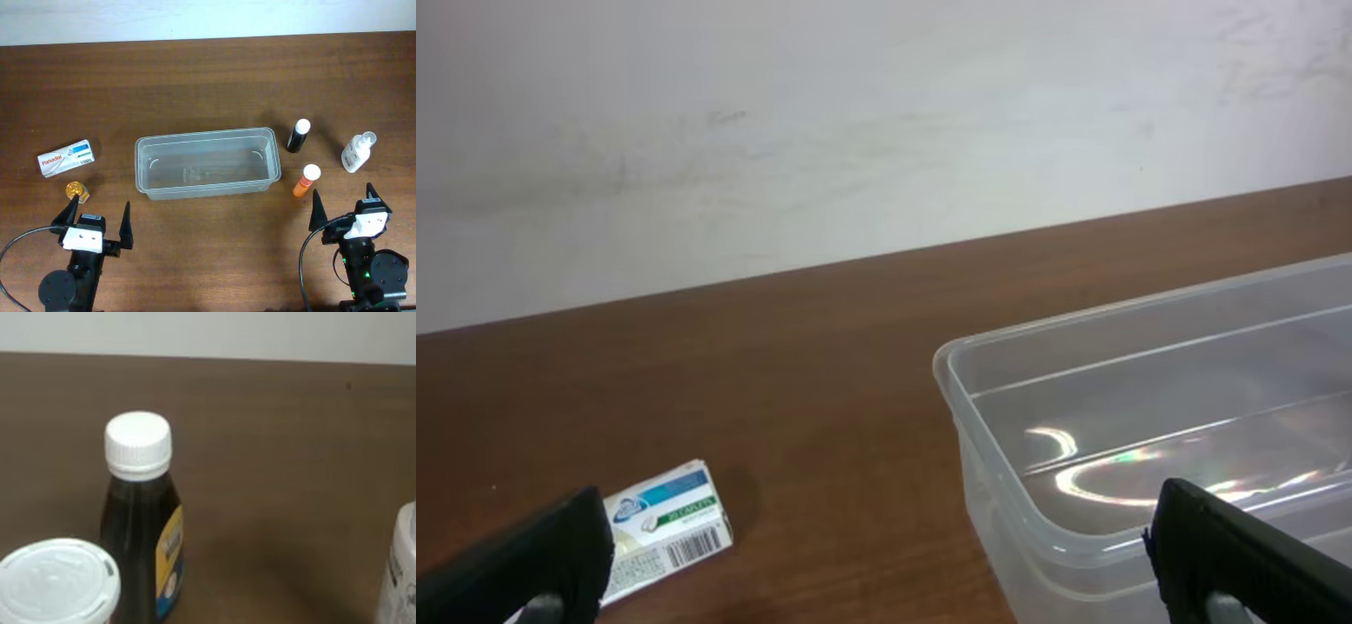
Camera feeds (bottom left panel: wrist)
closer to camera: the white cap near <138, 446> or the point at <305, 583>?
the white cap near <138, 446>

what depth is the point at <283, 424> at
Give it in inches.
about 20.0in

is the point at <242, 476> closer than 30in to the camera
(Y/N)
Y

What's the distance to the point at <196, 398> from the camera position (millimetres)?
about 543mm

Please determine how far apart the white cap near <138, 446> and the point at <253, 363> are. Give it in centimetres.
about 37.2cm

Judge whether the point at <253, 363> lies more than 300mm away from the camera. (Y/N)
Y

